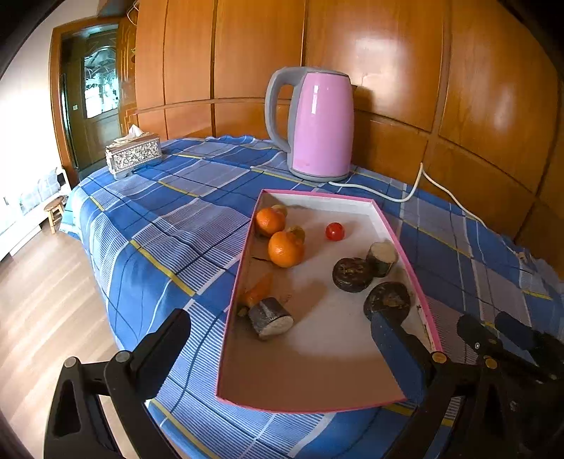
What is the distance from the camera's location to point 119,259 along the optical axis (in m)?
0.256

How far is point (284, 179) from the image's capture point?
44.3 cm

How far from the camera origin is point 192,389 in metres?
0.161

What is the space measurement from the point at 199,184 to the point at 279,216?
252mm

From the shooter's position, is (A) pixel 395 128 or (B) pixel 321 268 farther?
(A) pixel 395 128

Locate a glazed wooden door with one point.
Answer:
(99,92)

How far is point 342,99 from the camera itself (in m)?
0.338

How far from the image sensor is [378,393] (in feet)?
0.454

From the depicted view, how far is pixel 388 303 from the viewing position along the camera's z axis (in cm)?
18.1

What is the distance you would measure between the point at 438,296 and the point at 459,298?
44 mm

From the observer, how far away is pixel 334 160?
1.350 ft

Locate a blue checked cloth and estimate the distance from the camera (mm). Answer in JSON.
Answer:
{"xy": [148, 226], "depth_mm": 300}

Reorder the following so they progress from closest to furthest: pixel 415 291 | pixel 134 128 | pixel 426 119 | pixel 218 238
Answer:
pixel 415 291, pixel 218 238, pixel 426 119, pixel 134 128

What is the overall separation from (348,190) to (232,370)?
382mm

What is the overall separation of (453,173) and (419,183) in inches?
4.21

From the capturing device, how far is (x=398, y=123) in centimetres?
43.2

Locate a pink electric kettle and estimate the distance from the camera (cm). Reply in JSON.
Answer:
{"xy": [319, 124], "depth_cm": 36.6}

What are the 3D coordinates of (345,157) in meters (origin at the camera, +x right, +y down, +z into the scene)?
(0.140, -0.188, 0.421)

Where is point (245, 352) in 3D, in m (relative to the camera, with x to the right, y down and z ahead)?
(-0.029, 0.090, 0.168)

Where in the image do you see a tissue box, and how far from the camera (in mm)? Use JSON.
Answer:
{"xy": [133, 154], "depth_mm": 472}

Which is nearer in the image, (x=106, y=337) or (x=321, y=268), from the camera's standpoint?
(x=321, y=268)
